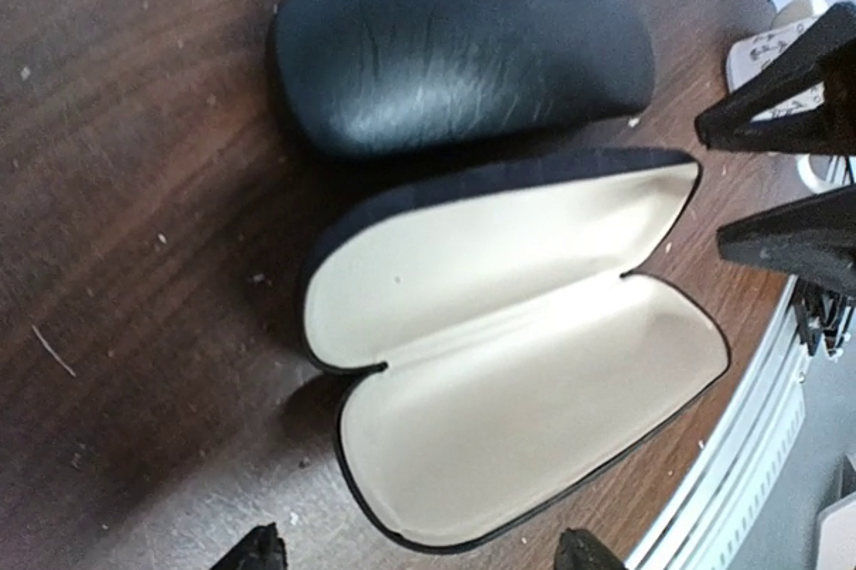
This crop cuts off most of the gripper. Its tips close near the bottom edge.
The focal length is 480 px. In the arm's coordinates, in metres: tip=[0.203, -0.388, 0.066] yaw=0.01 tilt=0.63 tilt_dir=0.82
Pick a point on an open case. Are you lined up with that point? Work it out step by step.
Open case: pixel (515, 378)
Going straight down, the gripper lands at: (395, 531)
Gap right in the picture ≈ 0.053 m
Gap up in the picture ≈ 0.031 m
Picture right, in the arm's axes = (cos(yaw), sin(yaw)) = (cos(0.01), sin(0.01)) = (1.000, 0.010)
Picture up, in the arm's axes = (-sin(yaw), cos(yaw)) = (-0.010, 1.000)
Move = gap right * picture right + gap up * picture up = 0.053 * (1.000, 0.010) + 0.031 * (-0.010, 1.000) = (0.053, 0.032) m
Goal = tip + move = (0.203, -0.388) + (0.053, 0.032) = (0.256, -0.356) m
Distance to move = sqrt(0.053^2 + 0.032^2) = 0.062 m
Lined up (within 0.02 m)? 0.062 >= 0.02, so no
